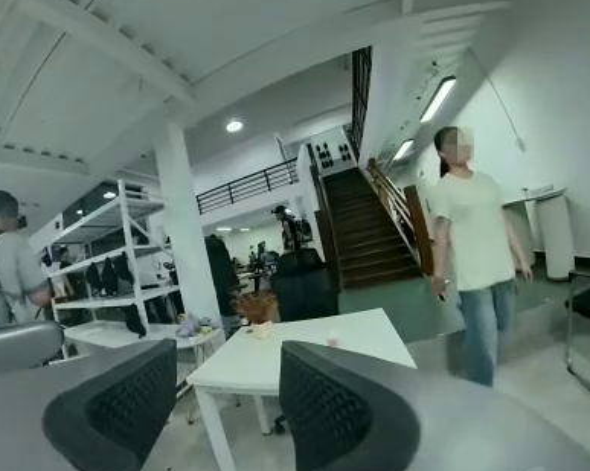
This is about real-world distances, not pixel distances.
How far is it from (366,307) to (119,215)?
8.885ft

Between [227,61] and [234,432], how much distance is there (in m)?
2.76

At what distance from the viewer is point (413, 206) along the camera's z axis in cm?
312.3

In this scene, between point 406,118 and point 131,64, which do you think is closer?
point 131,64

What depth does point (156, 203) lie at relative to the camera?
5.802ft

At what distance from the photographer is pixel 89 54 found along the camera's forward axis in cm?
90.4

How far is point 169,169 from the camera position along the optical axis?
1769mm

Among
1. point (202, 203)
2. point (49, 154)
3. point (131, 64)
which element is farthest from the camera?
point (202, 203)

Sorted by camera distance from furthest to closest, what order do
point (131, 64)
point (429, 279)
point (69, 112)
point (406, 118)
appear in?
point (406, 118)
point (429, 279)
point (69, 112)
point (131, 64)

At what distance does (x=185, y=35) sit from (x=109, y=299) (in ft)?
7.10

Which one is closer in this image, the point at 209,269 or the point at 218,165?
the point at 209,269

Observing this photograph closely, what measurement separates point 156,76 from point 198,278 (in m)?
1.65

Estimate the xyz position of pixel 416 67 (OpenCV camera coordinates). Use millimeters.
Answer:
(1524, -1892, 2309)

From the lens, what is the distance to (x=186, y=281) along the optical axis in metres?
1.75

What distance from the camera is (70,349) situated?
88.35 inches

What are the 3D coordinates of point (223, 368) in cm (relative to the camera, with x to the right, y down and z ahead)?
(-24.8, 50.7, 77.7)

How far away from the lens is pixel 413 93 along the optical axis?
290.4cm

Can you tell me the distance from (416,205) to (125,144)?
12.037 ft

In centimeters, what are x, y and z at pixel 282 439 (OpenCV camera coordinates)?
(-0.3, 118.8, 111.6)

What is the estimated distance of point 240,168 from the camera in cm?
729.1

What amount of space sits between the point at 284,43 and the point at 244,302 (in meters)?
1.91

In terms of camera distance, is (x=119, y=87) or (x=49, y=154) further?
(x=49, y=154)

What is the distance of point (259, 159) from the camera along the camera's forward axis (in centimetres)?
722.3
